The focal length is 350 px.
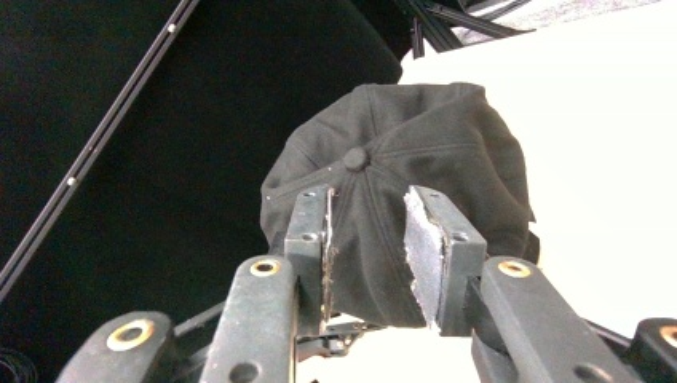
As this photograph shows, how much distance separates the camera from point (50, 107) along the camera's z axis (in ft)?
2.999

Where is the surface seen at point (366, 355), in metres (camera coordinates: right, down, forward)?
(0.039, 0.222, 0.469)

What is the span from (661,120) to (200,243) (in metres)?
1.193

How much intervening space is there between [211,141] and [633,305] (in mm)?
1114

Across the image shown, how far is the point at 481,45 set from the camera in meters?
0.588

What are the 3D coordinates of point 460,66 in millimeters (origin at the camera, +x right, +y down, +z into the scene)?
(214, -218, 603)

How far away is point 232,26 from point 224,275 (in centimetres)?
85.3

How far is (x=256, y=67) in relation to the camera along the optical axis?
46.11 inches

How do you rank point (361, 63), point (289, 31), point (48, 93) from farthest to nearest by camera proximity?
point (361, 63) > point (289, 31) > point (48, 93)

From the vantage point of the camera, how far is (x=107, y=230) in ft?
3.438

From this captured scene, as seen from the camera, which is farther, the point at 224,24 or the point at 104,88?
the point at 224,24

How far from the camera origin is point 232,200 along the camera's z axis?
122.0 centimetres

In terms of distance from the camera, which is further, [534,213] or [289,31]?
[289,31]

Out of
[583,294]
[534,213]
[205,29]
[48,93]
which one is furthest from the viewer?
[205,29]

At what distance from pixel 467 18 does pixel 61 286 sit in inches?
62.25

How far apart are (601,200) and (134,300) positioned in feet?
4.152

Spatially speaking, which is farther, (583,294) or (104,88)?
(104,88)

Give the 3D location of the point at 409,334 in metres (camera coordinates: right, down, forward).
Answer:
(0.089, 0.179, 0.433)

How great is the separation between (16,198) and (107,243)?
0.247 m

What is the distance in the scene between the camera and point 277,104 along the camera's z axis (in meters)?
1.231

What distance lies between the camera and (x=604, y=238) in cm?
32.7

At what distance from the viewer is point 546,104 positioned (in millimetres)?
440

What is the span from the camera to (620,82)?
384 mm
